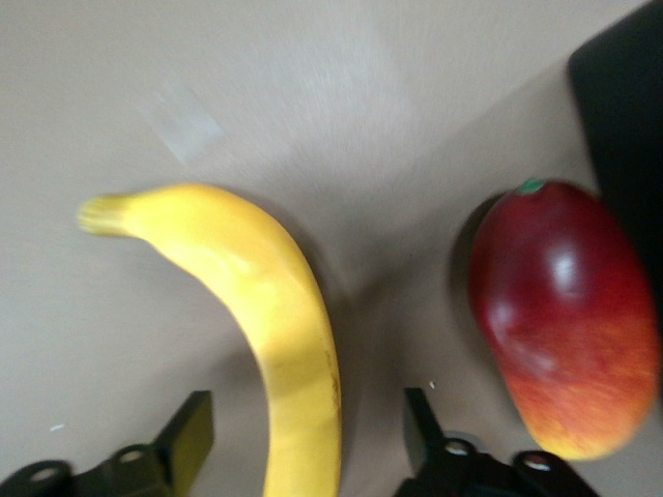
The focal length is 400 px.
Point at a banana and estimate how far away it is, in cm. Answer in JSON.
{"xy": [279, 310], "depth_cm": 16.0}
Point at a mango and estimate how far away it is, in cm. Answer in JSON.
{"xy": [566, 320], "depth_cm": 14.1}
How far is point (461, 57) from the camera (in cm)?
17.3
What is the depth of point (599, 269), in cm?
13.7
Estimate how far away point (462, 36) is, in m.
0.172
